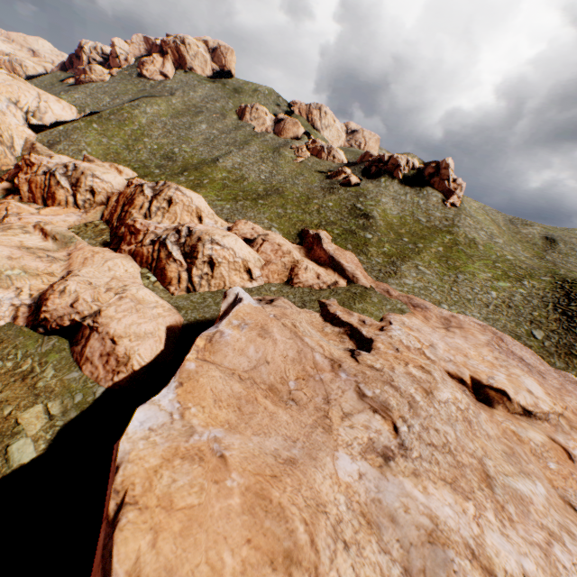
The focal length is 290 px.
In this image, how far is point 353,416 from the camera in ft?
55.1

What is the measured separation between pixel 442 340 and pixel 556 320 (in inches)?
720

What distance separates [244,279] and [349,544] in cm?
3050

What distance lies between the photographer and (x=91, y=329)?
2586 centimetres

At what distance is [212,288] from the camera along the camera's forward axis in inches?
1410

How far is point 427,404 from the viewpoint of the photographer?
58.4 ft

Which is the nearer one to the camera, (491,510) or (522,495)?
(491,510)

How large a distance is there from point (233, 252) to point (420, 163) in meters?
59.3

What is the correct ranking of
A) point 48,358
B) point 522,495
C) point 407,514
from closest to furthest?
1. point 407,514
2. point 522,495
3. point 48,358

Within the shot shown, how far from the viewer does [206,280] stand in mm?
35594

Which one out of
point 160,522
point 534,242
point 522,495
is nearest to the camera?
point 160,522

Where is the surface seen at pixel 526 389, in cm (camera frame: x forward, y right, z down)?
(2378, 1958, 829)

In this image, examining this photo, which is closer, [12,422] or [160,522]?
[160,522]

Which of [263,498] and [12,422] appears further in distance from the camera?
[12,422]

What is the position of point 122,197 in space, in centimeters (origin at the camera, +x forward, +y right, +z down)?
(4738, -2731, -1488)

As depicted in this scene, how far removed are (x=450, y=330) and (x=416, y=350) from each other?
8.90 m

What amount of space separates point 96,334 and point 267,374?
55.1 ft

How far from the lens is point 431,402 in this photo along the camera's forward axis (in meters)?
17.9

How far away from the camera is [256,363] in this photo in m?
19.9

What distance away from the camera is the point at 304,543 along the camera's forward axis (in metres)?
9.91

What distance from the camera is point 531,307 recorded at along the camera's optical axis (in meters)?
37.3

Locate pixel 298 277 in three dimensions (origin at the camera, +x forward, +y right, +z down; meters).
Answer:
(38.03, 1.37, -1.49)

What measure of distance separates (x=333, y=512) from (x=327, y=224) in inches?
1882
